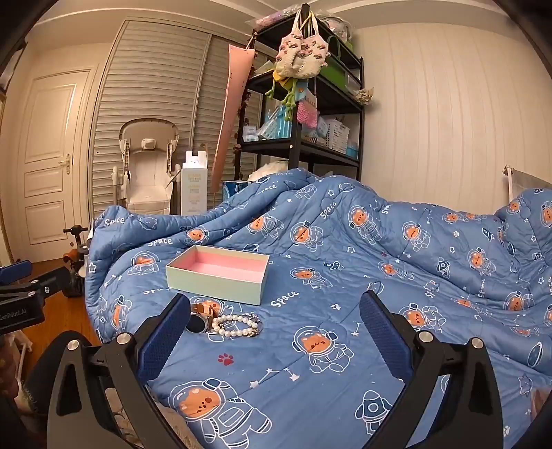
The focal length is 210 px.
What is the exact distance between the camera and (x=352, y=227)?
65.2 cm

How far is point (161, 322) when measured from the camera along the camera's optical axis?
77 millimetres

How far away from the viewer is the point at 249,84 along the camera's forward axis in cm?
111.9

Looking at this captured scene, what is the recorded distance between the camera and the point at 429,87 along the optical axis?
93.1 centimetres

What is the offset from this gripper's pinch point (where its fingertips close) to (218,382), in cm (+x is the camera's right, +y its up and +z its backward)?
(-7.0, -14.2, -7.2)

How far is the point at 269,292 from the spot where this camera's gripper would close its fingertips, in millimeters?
322

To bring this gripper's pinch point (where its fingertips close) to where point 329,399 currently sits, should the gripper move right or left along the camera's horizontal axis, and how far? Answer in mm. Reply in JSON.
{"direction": "right", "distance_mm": 63}

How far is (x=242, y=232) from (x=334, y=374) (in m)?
0.510

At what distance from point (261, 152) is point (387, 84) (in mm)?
1149

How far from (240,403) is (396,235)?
621 millimetres

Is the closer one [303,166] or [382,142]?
[382,142]

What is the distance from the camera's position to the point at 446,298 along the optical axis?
0.398m

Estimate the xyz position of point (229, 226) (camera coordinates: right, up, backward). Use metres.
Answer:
(-0.149, 0.021, -0.667)

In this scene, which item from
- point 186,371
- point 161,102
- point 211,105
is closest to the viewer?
point 186,371

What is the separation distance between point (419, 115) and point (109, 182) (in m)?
2.318

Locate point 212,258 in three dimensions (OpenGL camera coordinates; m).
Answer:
(-0.164, -0.066, -0.529)

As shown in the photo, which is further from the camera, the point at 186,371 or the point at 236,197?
the point at 236,197

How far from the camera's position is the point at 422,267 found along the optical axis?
21.03 inches

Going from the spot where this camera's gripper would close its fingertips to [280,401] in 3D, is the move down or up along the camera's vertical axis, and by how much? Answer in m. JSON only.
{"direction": "down", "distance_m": 0.156}

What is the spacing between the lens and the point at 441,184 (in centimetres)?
107.0

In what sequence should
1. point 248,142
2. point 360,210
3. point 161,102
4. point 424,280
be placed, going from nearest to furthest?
point 424,280, point 360,210, point 248,142, point 161,102

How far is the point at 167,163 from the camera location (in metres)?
1.400

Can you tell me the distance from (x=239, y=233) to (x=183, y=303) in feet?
1.888

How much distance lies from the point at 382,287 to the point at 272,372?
0.335m

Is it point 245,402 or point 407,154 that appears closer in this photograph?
point 245,402

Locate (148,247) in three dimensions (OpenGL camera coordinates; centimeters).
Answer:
(-34.5, -4.0, -49.9)

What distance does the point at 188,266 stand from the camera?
49.2 cm
